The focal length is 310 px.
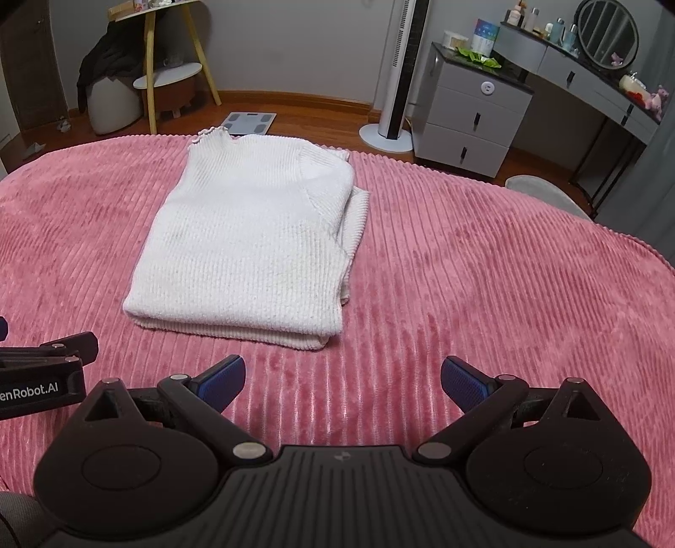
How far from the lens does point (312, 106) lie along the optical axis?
1.578 metres

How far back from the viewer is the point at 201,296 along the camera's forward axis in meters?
0.235

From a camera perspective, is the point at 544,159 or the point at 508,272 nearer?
the point at 508,272

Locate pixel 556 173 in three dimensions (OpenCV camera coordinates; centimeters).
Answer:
(135.8, -69.5, 156.5)

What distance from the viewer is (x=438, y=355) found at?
26.6 cm

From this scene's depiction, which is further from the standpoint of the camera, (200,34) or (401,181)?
(200,34)

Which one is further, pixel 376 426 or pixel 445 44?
pixel 445 44

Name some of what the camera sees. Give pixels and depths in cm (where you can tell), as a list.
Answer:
- mirror (608, 38)
- pink ribbed bedspread (484, 274): 32.9 cm
- bathroom scale (249, 122): 140.8 cm
- tower fan (396, 71): 112.2 cm

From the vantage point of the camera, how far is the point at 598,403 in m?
0.063

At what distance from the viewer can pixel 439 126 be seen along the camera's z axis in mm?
1146

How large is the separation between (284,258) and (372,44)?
1.579 metres

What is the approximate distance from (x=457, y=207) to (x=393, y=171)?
107mm

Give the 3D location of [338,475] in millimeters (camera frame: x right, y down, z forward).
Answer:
(-1, 36, 51)

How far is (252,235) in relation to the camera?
270mm

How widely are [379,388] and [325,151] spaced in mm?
268

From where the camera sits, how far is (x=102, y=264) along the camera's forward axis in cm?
28.6

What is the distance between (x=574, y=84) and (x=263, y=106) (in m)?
1.576

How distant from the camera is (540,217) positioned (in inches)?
16.04
